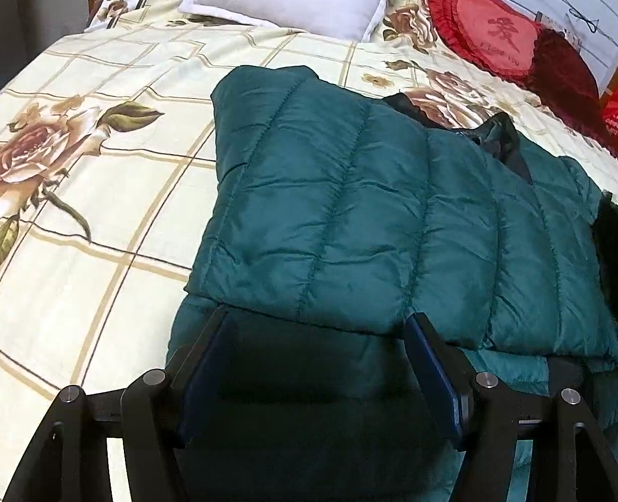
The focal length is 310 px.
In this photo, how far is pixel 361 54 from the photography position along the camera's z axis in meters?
0.433

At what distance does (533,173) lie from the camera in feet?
0.848

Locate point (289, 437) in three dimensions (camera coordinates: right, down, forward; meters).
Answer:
(-0.008, 0.075, 0.111)

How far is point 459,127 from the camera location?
1.094 feet

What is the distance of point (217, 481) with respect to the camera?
9.5cm

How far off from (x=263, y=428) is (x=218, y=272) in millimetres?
73

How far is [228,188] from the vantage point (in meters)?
0.154

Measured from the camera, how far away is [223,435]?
10.8 cm

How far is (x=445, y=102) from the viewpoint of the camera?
0.373 meters

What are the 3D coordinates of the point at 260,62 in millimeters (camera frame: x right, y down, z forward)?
(-66, -245, 354)

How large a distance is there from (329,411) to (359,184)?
10.9 centimetres

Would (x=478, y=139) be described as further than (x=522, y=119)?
No

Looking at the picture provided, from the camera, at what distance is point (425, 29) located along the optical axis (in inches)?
25.13

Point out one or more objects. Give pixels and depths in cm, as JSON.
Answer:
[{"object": "floral cream bedsheet", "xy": [70, 225], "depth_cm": 17.4}, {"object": "red heart-shaped cushion", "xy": [489, 32], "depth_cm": 62.0}]

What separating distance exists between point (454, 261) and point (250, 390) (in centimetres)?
11.3

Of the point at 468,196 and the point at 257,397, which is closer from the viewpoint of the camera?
the point at 257,397

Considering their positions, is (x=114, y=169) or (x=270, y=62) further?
(x=270, y=62)

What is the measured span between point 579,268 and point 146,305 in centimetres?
27.7
